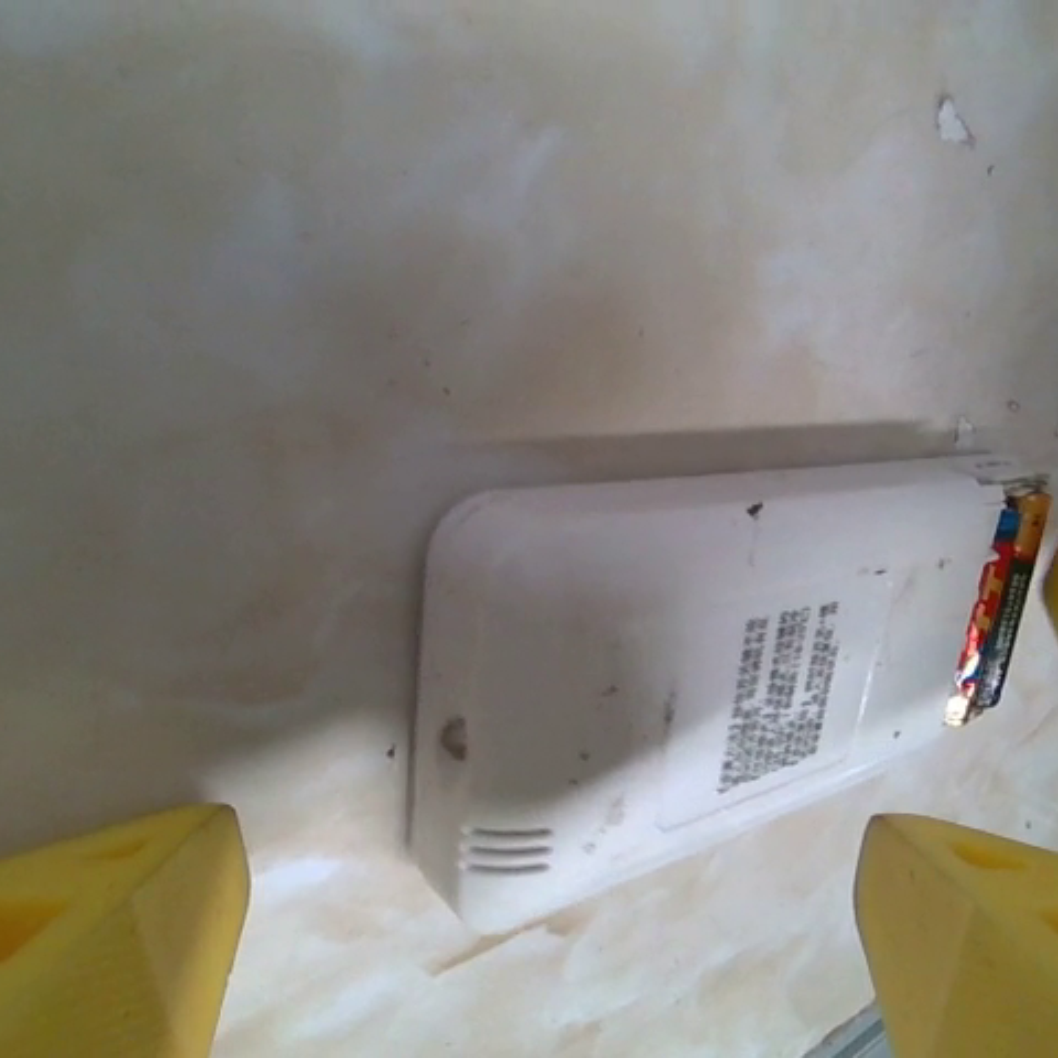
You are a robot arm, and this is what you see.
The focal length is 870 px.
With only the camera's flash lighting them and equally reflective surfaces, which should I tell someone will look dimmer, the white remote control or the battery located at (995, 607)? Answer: The battery
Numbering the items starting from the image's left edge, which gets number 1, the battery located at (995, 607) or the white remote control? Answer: The white remote control
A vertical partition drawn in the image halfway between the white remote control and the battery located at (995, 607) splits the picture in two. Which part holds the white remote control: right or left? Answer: Left
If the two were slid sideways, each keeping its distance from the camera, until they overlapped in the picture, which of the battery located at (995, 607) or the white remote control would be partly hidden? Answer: The battery
